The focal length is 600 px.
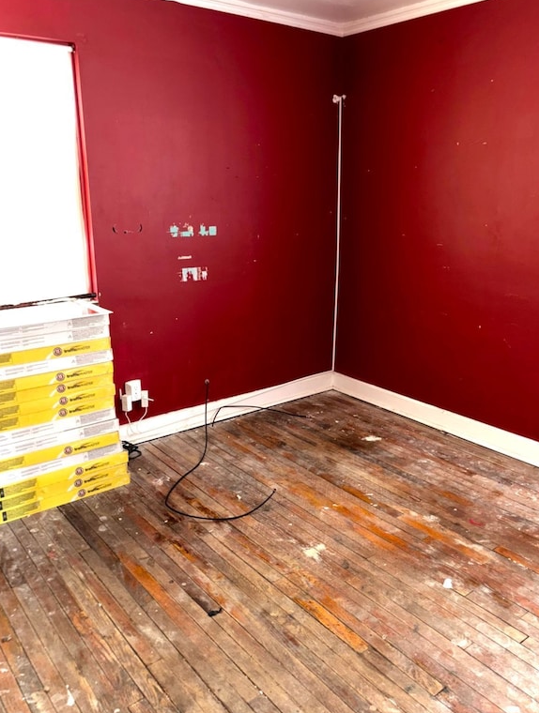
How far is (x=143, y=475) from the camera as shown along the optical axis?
3349 mm

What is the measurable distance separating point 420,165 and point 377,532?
7.53ft

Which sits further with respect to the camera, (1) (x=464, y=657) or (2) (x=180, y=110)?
(2) (x=180, y=110)

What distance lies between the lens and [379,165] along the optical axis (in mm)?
4037

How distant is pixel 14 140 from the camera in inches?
118

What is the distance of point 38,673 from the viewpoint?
2039mm

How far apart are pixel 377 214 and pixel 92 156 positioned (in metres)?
1.92

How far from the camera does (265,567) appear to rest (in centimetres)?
257

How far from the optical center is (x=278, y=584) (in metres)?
2.46

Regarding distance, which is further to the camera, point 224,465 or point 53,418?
point 224,465

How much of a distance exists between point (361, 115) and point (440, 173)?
0.80m

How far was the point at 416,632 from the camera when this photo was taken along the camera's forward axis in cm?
220

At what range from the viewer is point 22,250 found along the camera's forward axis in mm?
3102

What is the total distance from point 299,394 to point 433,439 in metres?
1.13

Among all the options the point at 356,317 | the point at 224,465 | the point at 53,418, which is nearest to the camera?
the point at 53,418

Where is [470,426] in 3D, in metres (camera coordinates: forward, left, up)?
(3.76, -1.27, -0.44)

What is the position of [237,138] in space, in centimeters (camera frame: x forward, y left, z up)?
(376, 20, 137)

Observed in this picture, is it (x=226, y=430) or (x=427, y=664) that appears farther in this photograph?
(x=226, y=430)

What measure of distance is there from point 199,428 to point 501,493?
6.19 feet

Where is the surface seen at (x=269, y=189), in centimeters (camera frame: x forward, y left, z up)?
(398, 0, 112)

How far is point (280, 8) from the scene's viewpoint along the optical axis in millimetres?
3665

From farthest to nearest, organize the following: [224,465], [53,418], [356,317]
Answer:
1. [356,317]
2. [224,465]
3. [53,418]

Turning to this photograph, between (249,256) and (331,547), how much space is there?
203cm
